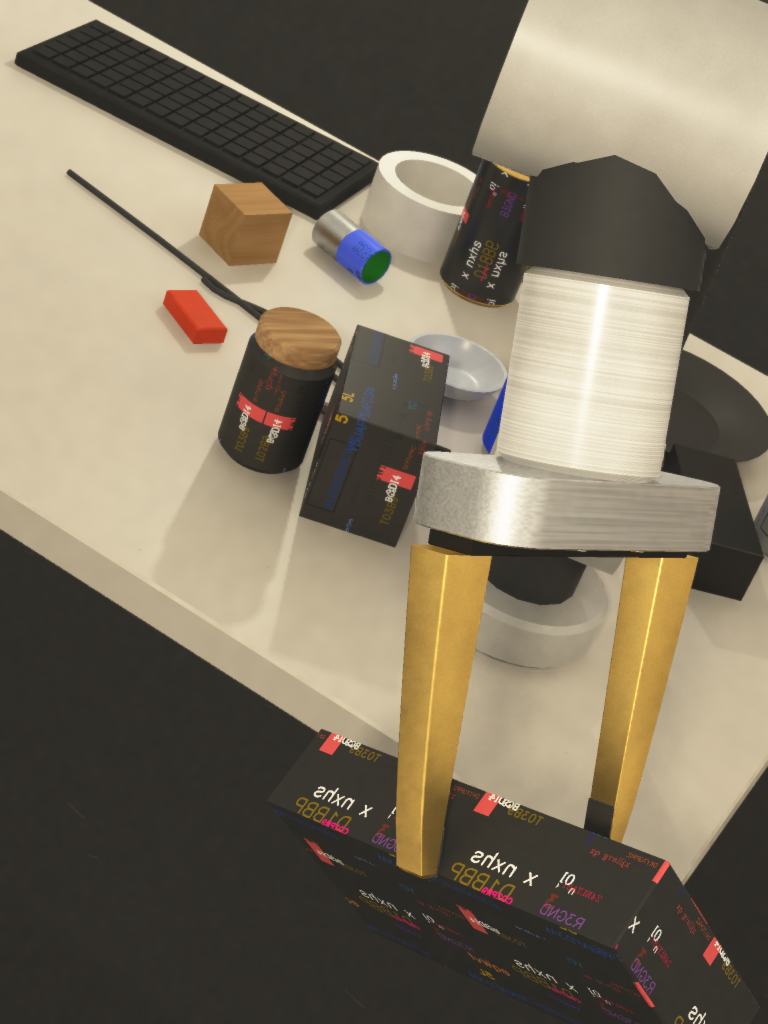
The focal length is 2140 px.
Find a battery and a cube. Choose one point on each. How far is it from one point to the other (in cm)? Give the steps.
Battery: at (351, 247), depth ~ 169.5 cm
Cube: at (245, 223), depth ~ 164.1 cm
Offset in the image plane ~ 8.1 cm
Depth offset = 169.5 - 164.1 = 5.4 cm
Distance = sqrt(offset in the image plane**2 + depth offset**2) = sqrt(8.1**2 + 5.4**2) = 9.7 cm
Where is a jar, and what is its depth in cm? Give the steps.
Position in the image: (280, 390)
Edges: (253, 470), (307, 311)
Span in pixels = sqrt((307 - 253)**2 + (470 - 311)**2) = 168 px
Real span ~ 11.2 cm
Depth = focal length * real span / span in pixels = 2140 * 11.2 / 168 = 142.7 cm
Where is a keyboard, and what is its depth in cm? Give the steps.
Position in the image: (201, 116)
Edges: (48, 39), (353, 194)
Span in pixels = sqrt((353 - 48)**2 + (194 - 39)**2) = 342 px
Real span ~ 30.2 cm
Depth = focal length * real span / span in pixels = 2140 * 30.2 / 342 = 189.0 cm
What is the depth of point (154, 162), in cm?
176.2
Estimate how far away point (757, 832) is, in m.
2.77
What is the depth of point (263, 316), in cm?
140.3
